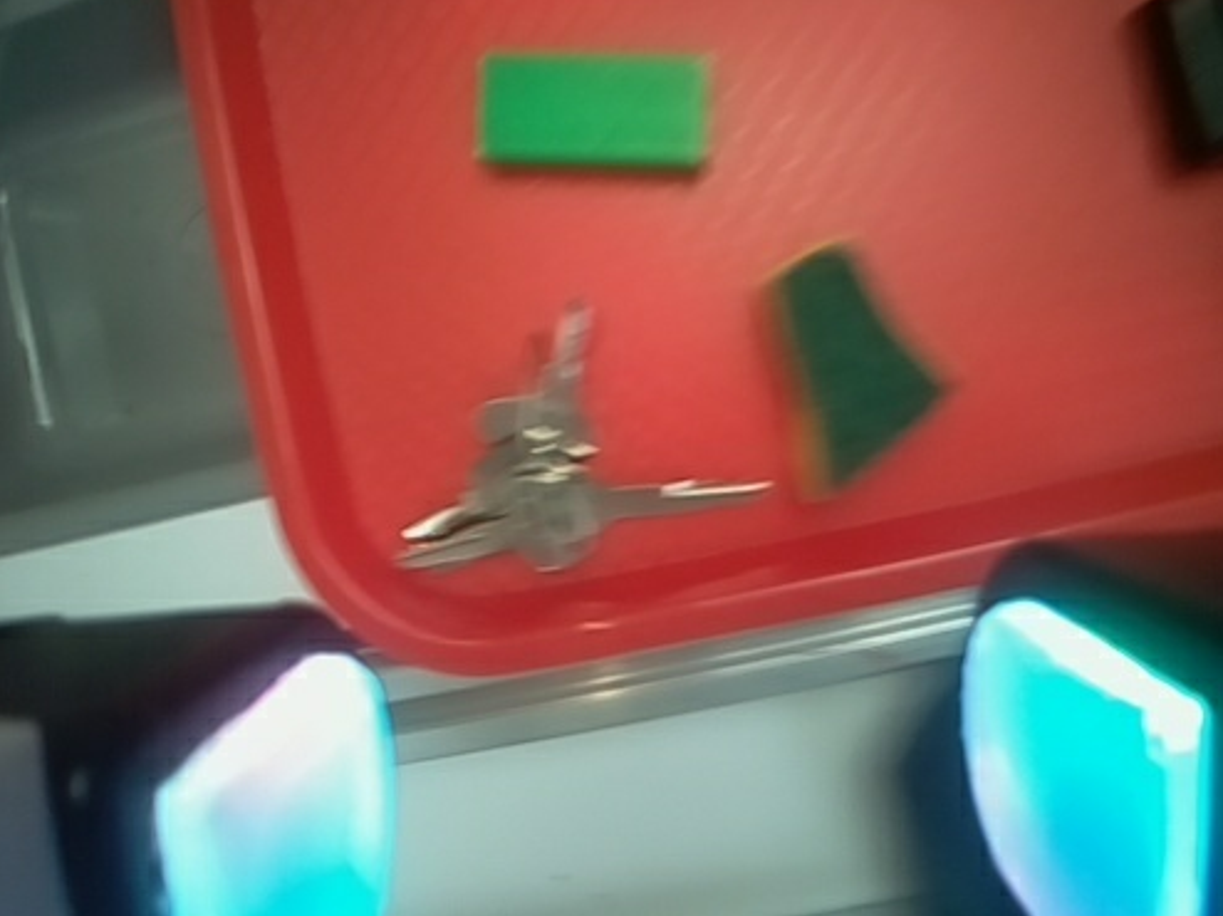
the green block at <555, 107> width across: 3.2 cm.
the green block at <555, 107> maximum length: 6.6 cm.
